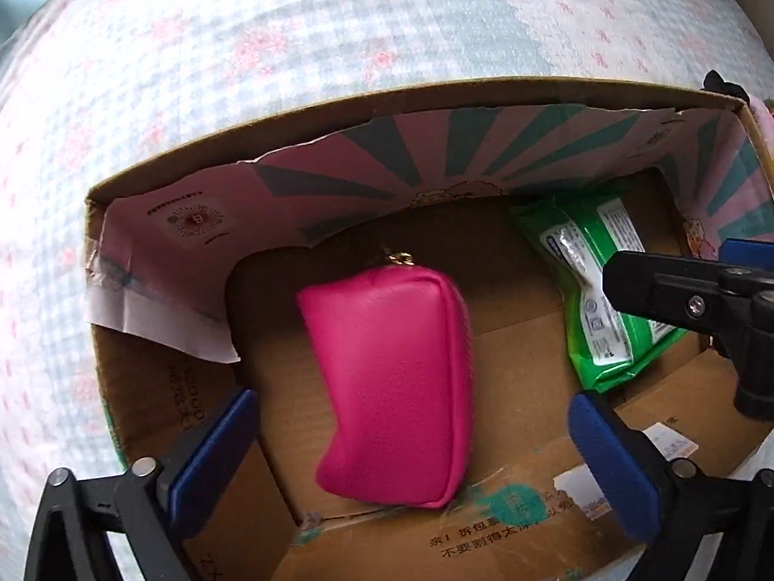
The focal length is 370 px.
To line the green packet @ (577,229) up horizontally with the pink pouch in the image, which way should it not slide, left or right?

right

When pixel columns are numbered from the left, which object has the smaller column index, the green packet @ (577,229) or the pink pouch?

the pink pouch

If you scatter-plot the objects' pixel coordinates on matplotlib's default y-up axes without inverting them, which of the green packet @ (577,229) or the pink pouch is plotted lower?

the green packet

